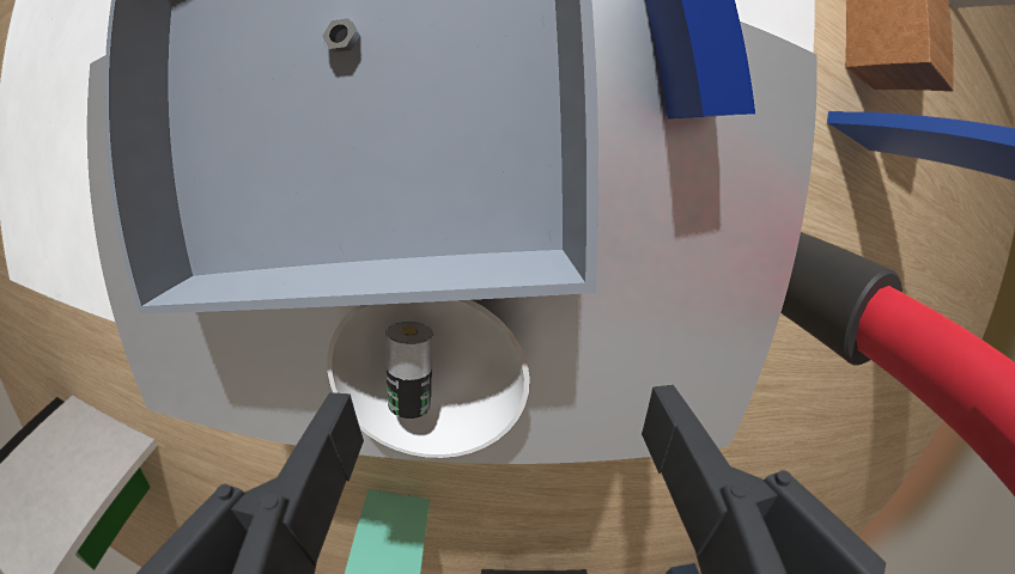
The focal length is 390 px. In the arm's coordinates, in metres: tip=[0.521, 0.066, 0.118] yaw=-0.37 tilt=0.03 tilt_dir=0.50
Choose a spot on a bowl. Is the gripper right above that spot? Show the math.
Bowl: at (462, 377)
Where the gripper would land: (497, 324)
Gap right in the picture ≈ -0.022 m
Gap up in the picture ≈ -0.047 m
Picture right, in the arm's axes = (cos(yaw), sin(yaw)) = (cos(-0.37), sin(-0.37)) = (0.932, -0.362)
Picture up, in the arm's axes = (-sin(yaw), cos(yaw)) = (0.362, 0.932)
Move = gap right · picture right + gap up · picture up = -0.022 · (0.932, -0.362) + (-0.047) · (0.362, 0.932) = (-0.038, -0.036) m
New position = tip + move = (0.521, 0.066) + (-0.038, -0.036) = (0.483, 0.030) m
Distance to move = √((-0.038)² + (-0.036)²) = 0.052 m
Lined up (within 0.02 m)? 0.052 ≥ 0.02, so no
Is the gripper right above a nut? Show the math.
Nut: at (335, 29)
Where the gripper would land: (497, 324)
Gap right in the picture ≈ -0.080 m
Gap up in the picture ≈ 0.157 m
Picture right, in the arm's axes = (cos(yaw), sin(yaw)) = (cos(-0.37), sin(-0.37)) = (0.932, -0.362)
Picture up, in the arm's axes = (-sin(yaw), cos(yaw)) = (0.362, 0.932)
Move = gap right · picture right + gap up · picture up = -0.080 · (0.932, -0.362) + 0.157 · (0.362, 0.932) = (-0.018, 0.175) m
New position = tip + move = (0.521, 0.066) + (-0.018, 0.175) = (0.503, 0.241) m
Distance to move = √((-0.018)² + 0.175²) = 0.176 m
Lined up (within 0.02 m)? 0.176 ≥ 0.02, so no
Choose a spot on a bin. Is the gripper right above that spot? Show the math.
Bin: at (352, 151)
Where the gripper would land: (497, 324)
Gap right in the picture ≈ -0.074 m
Gap up in the picture ≈ 0.088 m
Picture right, in the arm's axes = (cos(yaw), sin(yaw)) = (cos(-0.37), sin(-0.37)) = (0.932, -0.362)
Picture up, in the arm's axes = (-sin(yaw), cos(yaw)) = (0.362, 0.932)
Move = gap right · picture right + gap up · picture up = -0.074 · (0.932, -0.362) + 0.088 · (0.362, 0.932) = (-0.037, 0.109) m
New position = tip + move = (0.521, 0.066) + (-0.037, 0.109) = (0.484, 0.175) m
Distance to move = √((-0.037)² + 0.109²) = 0.115 m
Lined up (within 0.02 m)? 0.115 ≥ 0.02, so no
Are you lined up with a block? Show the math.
Block: at (702, 57)
Where the gripper would land: (497, 324)
Gap right in the picture ≈ 0.095 m
Gap up in the picture ≈ 0.133 m
Picture right, in the arm's axes = (cos(yaw), sin(yaw)) = (cos(-0.37), sin(-0.37)) = (0.932, -0.362)
Picture up, in the arm's axes = (-sin(yaw), cos(yaw)) = (0.362, 0.932)
Move = gap right · picture right + gap up · picture up = 0.095 · (0.932, -0.362) + 0.133 · (0.362, 0.932) = (0.137, 0.090) m
New position = tip + move = (0.521, 0.066) + (0.137, 0.090) = (0.658, 0.156) m
Distance to move = √(0.137² + 0.090²) = 0.164 m
Lined up (within 0.02 m)? 0.164 ≥ 0.02, so no
